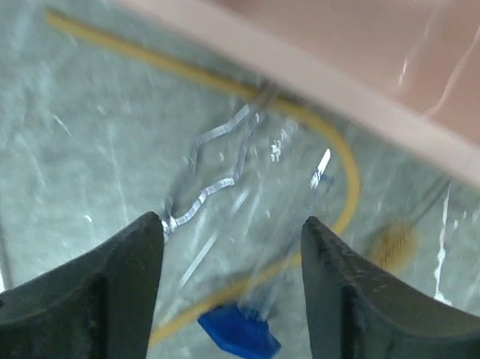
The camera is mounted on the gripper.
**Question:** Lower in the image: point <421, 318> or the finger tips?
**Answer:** point <421, 318>

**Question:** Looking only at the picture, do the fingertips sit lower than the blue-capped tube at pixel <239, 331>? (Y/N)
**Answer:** N

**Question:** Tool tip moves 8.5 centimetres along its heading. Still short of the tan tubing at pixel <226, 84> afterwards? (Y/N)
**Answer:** Y

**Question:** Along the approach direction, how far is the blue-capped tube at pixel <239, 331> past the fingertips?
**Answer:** roughly 2.0 centimetres

